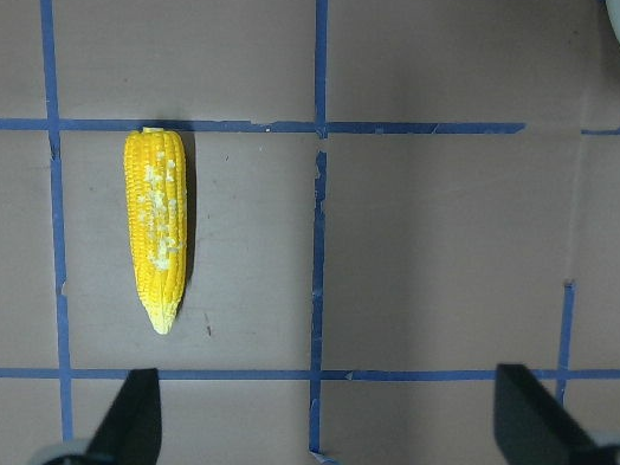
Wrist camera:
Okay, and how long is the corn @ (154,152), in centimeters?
18.6 centimeters
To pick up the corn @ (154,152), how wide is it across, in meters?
0.048 meters
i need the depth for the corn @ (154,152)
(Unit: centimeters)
44.8 centimeters
